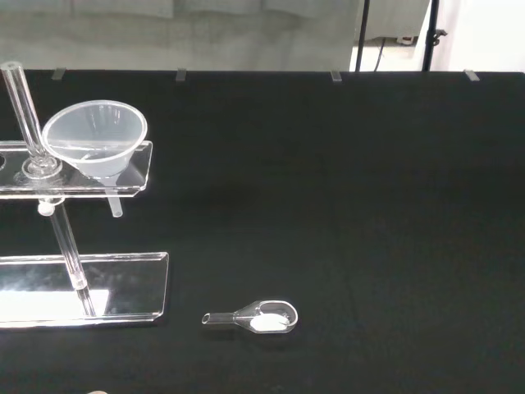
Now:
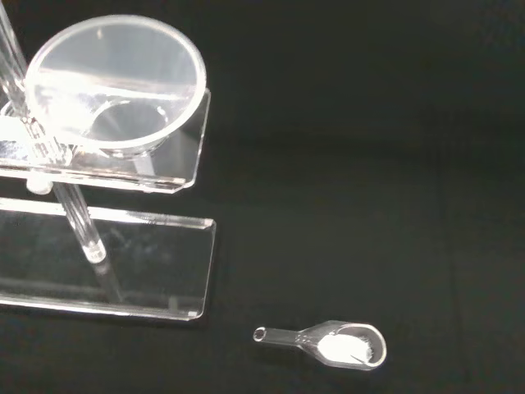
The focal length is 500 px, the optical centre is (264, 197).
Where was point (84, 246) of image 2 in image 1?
[72, 275]
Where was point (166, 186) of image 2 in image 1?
[128, 191]
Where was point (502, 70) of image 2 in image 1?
[371, 138]
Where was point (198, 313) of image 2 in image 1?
[159, 313]
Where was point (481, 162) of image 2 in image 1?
[359, 196]
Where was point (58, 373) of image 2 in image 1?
[56, 364]
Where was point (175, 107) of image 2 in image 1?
[130, 145]
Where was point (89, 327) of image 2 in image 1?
[77, 332]
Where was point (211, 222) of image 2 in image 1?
[165, 253]
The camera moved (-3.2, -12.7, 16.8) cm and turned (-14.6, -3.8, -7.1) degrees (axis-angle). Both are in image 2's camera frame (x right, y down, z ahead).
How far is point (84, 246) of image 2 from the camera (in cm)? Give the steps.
In image 1: (72, 275)
Lens distortion: small
With the camera's turn undone = (72, 275) rotated by (14.6, 3.8, 7.1) degrees = (109, 125)
Disparity in y = 125 − 246 = -121 px
Pixels from centre = 125 − 197 = -72 px
Depth = (focal length × move down − pixels from centre × move ahead) ÷ disparity = (500 × (-12.7) − (-72) × 16.8) ÷ (-121) = (-6350 − (-1209.6)) ÷ (-121) = -5140.4 ÷ (-121) = 42.5 cm
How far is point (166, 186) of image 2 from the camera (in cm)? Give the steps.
In image 1: (128, 191)
Lens distortion: small
With the camera's turn undone = (128, 191) rotated by (14.6, 3.8, 7.1) degrees = (168, 46)
Disparity in y = 46 − 186 = -140 px
Pixels from centre = 46 − 197 = -151 px
Depth = (focal length × move down − pixels from centre × move ahead) ÷ disparity = (500 × (-12.7) − (-151) × 16.8) ÷ (-140) = (-6350 − (-2536.8)) ÷ (-140) = -3813.2 ÷ (-140) = 27.2 cm
